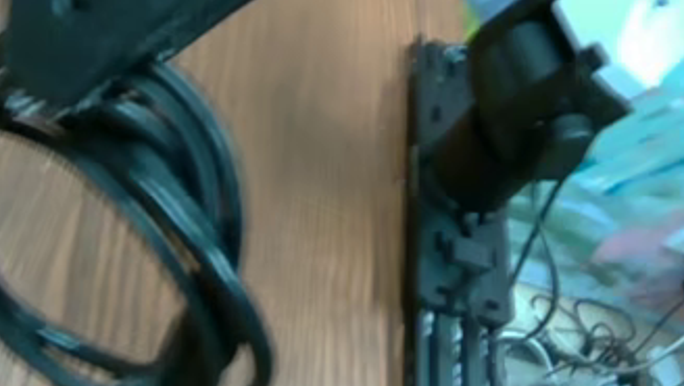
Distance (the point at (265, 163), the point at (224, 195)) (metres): 0.311
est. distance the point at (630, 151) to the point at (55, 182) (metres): 1.142
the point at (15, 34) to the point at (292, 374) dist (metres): 0.294
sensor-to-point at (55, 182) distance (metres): 0.375
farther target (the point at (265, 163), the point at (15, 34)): point at (265, 163)
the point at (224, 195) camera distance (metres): 0.136
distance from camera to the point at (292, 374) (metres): 0.376
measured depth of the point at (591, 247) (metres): 1.526
